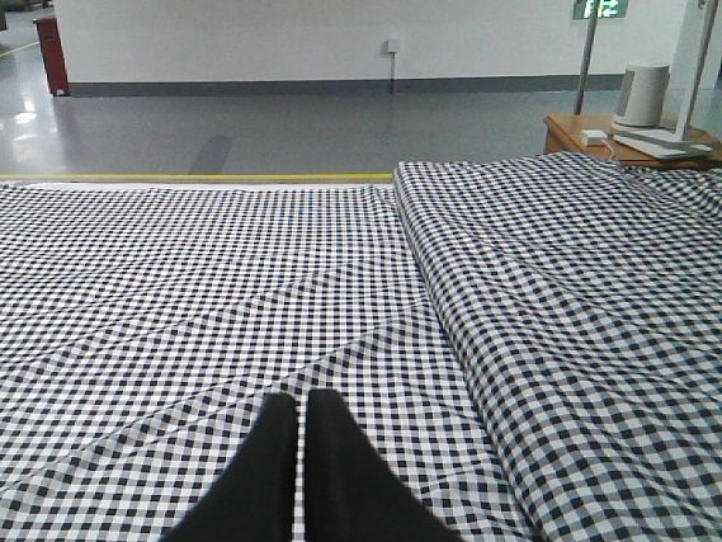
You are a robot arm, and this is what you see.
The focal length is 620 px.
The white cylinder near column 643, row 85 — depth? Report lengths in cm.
181.0cm

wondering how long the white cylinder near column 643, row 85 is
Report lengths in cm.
18.8cm

